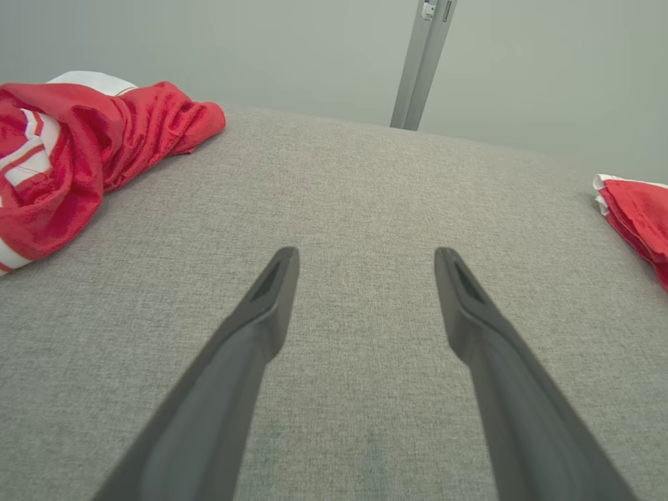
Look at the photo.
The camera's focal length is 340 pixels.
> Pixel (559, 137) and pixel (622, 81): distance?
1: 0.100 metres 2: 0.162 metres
2
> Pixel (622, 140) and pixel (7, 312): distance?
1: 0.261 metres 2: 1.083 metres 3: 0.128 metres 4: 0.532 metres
2
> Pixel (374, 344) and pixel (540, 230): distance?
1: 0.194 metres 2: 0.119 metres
1
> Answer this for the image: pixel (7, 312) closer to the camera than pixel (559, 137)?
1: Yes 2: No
1
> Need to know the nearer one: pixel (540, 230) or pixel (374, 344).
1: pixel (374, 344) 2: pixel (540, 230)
1
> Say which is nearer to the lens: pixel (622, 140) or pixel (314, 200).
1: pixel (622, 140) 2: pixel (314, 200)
2
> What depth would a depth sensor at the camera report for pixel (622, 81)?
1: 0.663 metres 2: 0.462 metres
1
